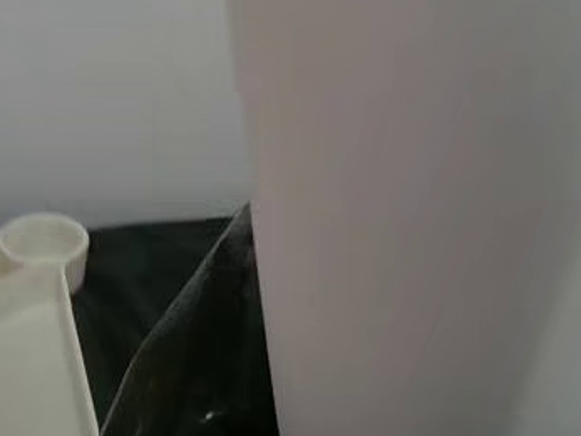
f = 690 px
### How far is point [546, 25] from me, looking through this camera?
From the viewpoint of this photo, point [546, 25] is 4.9 cm away.

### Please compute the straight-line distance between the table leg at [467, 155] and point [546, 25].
The distance separating the table leg at [467, 155] and point [546, 25] is roughly 1.2 cm.

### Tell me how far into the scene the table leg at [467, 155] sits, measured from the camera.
The table leg at [467, 155] appears at a camera distance of 5.4 cm.

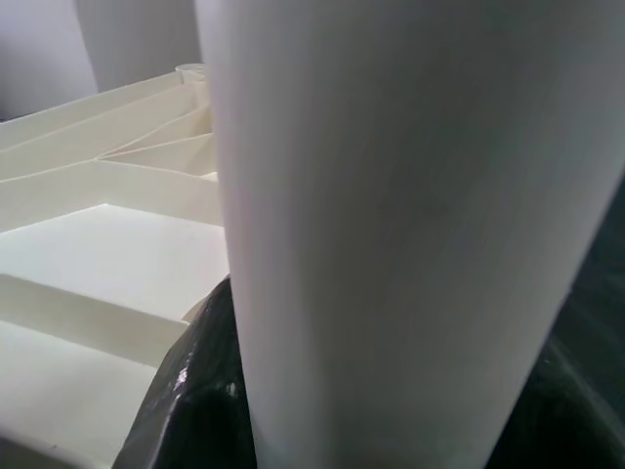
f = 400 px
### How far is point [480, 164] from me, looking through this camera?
From the viewpoint of this photo, point [480, 164] is 4.5 cm away.

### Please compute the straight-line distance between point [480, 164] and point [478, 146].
The distance separating point [480, 164] and point [478, 146] is roughly 0.2 cm.

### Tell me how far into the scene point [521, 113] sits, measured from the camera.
Point [521, 113] appears at a camera distance of 4.3 cm.

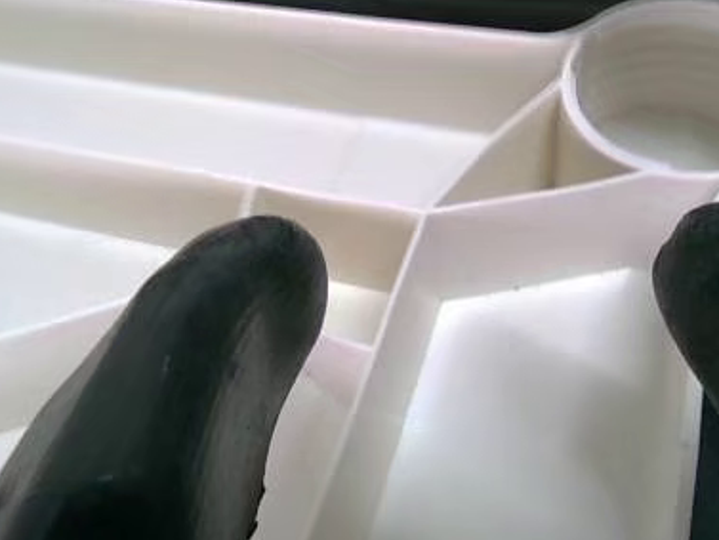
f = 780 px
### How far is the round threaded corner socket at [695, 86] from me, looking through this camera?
From the viewpoint of this photo, the round threaded corner socket at [695, 86] is 16.0 cm away.

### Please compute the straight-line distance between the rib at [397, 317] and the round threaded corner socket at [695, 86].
The distance separating the rib at [397, 317] and the round threaded corner socket at [695, 86] is roughly 8.3 cm.

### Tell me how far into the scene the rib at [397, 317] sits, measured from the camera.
The rib at [397, 317] appears at a camera distance of 14.3 cm.

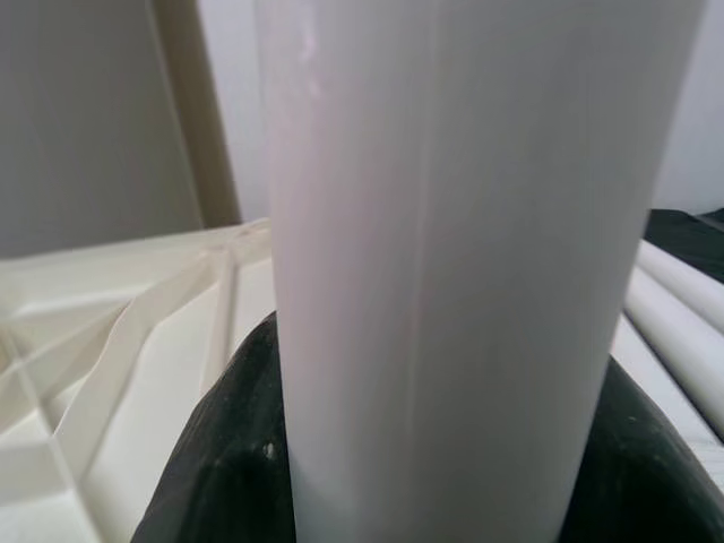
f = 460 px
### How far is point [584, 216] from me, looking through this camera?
From the viewpoint of this photo, point [584, 216] is 5.1 cm away.

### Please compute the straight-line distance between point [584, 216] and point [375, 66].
The distance separating point [584, 216] and point [375, 66] is roughly 2.8 cm.

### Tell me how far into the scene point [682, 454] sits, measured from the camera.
Point [682, 454] appears at a camera distance of 5.8 cm.

